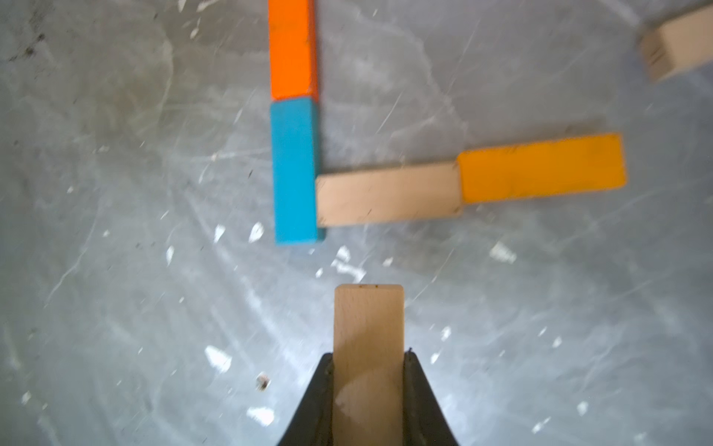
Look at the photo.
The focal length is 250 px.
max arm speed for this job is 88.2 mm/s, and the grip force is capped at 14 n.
How far from pixel (381, 146) is the tan block located at (389, 195)? Answer: around 39 millimetres
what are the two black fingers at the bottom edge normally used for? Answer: they're used for gripping and holding things.
What's the camera depth reading for the tan block located at (389, 195)? Answer: around 155 millimetres
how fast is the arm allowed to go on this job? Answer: it can go up to 88.2 mm/s.
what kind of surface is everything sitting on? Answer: it's a smooth grey surface with white specks and pale streaks, kind of like stone or concrete.
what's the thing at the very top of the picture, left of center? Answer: it's a bright orange-red rectangular block, partly cut off by the top edge.
Kindly provide the distance between pixel (332, 215) and pixel (131, 307). Answer: around 177 millimetres
